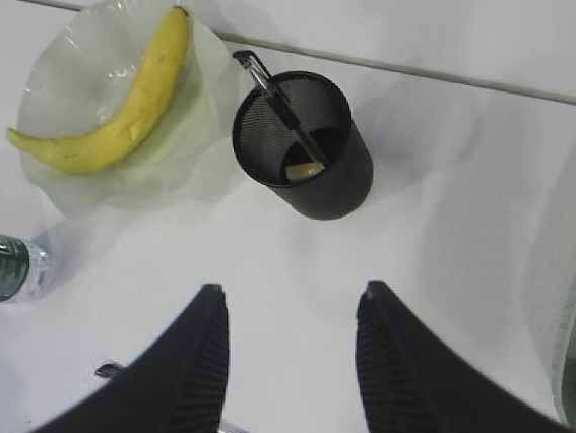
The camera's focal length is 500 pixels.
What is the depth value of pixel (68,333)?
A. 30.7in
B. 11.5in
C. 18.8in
C
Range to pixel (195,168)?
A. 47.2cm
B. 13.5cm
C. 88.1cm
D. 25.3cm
A
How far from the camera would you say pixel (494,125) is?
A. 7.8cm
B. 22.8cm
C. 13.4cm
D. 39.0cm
D
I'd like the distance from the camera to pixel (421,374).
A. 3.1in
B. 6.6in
A
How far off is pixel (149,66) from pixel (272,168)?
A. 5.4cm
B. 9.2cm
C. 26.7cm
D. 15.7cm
D
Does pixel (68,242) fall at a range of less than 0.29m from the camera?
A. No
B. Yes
A
